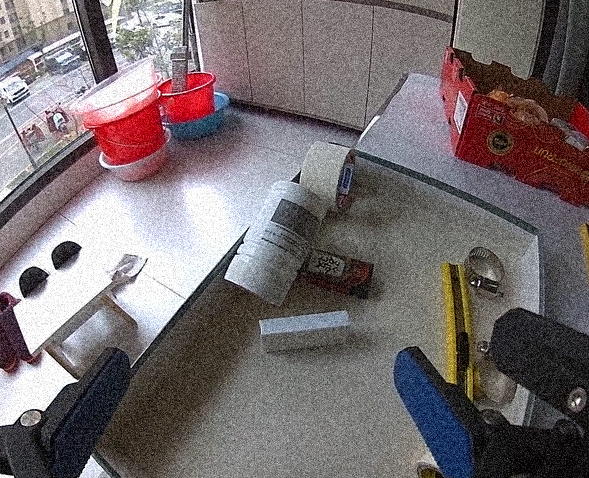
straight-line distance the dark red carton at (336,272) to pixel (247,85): 1.45 meters
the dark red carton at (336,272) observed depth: 0.20 meters
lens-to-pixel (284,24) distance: 1.08 meters
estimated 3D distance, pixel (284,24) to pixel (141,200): 0.92 meters
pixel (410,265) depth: 0.22 meters
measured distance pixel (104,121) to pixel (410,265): 1.13 meters
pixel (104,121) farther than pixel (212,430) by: 0.78 meters
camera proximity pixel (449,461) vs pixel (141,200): Pixel (449,461)
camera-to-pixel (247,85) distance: 1.40 meters
